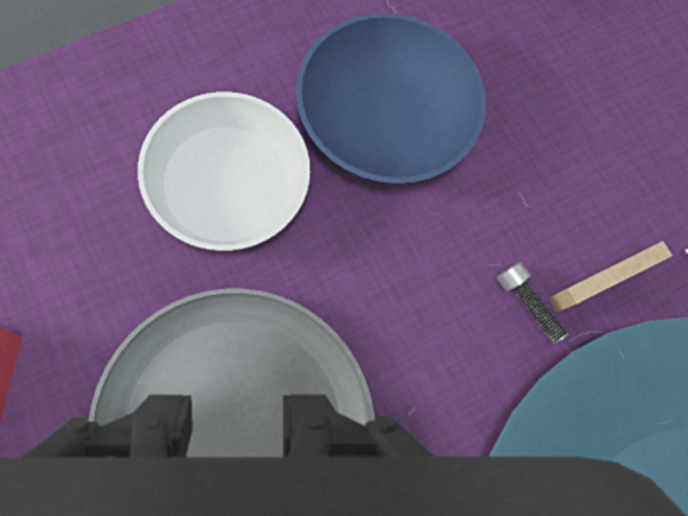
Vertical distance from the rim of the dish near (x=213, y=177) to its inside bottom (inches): 0.8
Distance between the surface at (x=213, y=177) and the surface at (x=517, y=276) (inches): 6.7
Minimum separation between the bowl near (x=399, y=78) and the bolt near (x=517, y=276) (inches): 2.4
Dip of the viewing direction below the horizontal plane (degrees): 72
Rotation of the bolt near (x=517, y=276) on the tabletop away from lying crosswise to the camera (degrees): 55
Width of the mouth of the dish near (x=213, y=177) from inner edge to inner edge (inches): 3.3
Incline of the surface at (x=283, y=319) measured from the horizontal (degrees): 29
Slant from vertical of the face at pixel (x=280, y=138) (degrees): 25
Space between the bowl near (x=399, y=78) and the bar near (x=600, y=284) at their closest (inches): 3.4
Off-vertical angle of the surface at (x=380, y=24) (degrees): 28
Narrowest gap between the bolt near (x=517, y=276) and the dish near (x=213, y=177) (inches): 4.4
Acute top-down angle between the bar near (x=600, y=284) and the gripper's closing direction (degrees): 25
